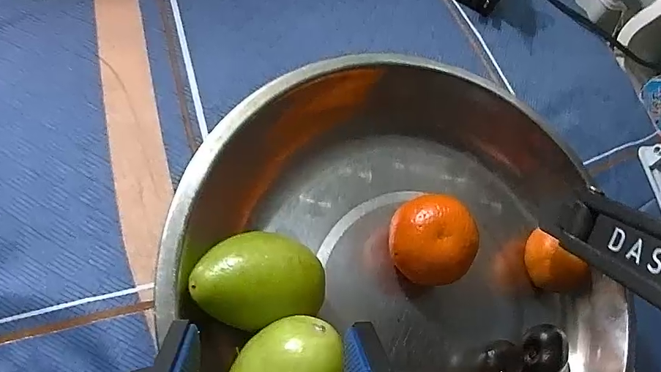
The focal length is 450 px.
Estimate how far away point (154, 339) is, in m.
0.170
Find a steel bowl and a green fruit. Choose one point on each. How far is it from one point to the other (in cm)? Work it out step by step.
Steel bowl: pixel (318, 156), depth ~ 20.8 cm
Green fruit: pixel (257, 278), depth ~ 14.8 cm
Difference in the image plane ~ 5.5 cm
Depth difference = 20.8 - 14.8 = 6.0 cm
Distance = sqrt(difference in the image plane**2 + depth difference**2) = sqrt(5.5**2 + 6.0**2) = 8.1 cm
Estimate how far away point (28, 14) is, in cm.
22.0
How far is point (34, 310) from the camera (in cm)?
16.5
